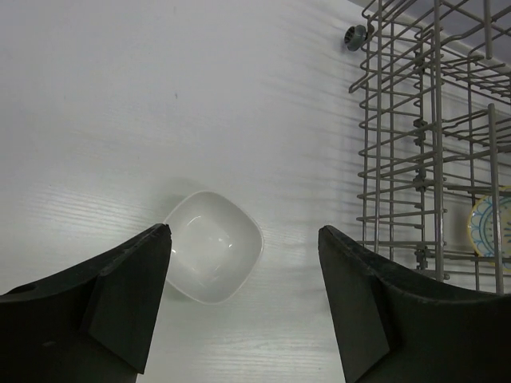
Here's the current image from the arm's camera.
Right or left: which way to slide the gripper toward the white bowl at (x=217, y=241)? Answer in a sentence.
Relative to the gripper, the white bowl at (x=217, y=241) is on the left.

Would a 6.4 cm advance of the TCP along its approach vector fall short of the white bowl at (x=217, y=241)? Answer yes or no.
yes

